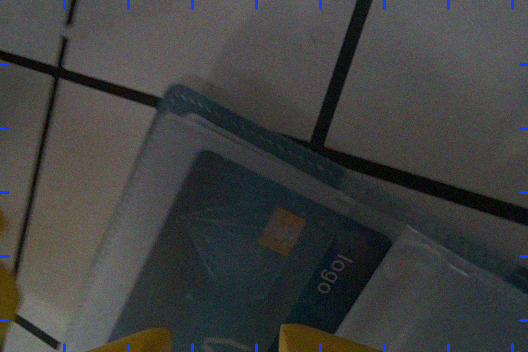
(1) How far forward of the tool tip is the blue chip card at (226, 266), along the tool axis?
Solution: 2.0 cm.
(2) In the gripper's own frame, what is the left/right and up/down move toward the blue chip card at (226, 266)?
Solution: Right by 0.1 cm, up by 0.8 cm.
